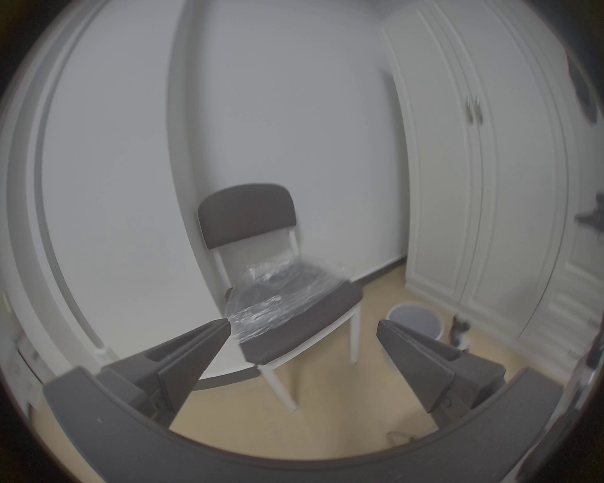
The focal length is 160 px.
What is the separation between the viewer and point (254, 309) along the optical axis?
397 millimetres

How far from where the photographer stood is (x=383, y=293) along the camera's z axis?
1.03m

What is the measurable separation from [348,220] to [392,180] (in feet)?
1.57

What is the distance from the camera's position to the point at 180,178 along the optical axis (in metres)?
0.40

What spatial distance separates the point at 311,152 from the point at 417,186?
598mm

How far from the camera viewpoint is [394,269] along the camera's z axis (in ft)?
4.16

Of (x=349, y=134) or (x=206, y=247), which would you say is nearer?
(x=206, y=247)

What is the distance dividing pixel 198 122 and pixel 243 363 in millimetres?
1054

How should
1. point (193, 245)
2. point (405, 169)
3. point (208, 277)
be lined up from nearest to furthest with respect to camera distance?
point (193, 245), point (208, 277), point (405, 169)

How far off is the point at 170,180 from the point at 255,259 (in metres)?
0.52

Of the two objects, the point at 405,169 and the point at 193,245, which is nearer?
the point at 193,245

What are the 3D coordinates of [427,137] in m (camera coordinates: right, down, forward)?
(0.622, -0.516, 0.590)

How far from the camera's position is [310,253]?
901 millimetres

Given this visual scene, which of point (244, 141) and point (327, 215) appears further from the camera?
point (327, 215)

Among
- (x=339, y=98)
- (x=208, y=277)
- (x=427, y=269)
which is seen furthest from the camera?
(x=427, y=269)

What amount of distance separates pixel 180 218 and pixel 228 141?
0.43 metres

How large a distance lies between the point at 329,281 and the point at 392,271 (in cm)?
102.7

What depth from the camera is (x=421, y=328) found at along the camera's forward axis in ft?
1.86

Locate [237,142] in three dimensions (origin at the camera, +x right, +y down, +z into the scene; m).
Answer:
(-0.278, -0.434, 0.610)

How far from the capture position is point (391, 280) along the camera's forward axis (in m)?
1.14

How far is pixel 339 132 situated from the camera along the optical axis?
0.78m

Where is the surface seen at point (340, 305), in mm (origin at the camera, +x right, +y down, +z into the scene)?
(108, 178, 427)

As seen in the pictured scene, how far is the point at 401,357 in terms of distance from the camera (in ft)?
0.21
